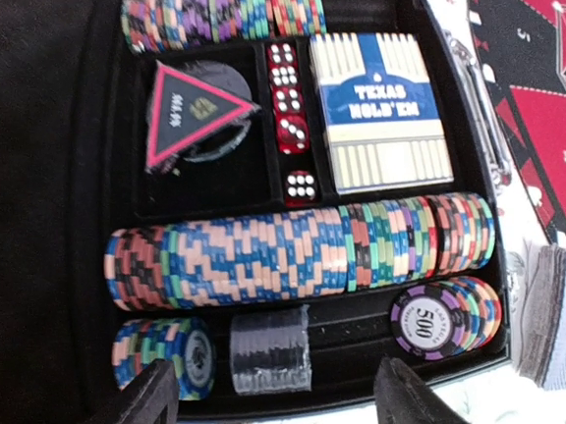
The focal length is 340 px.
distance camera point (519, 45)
About 210 mm
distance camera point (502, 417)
About 161 mm
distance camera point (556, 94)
About 203 mm
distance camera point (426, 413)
About 62 mm
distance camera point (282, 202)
About 159 mm
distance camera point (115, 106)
About 150 mm
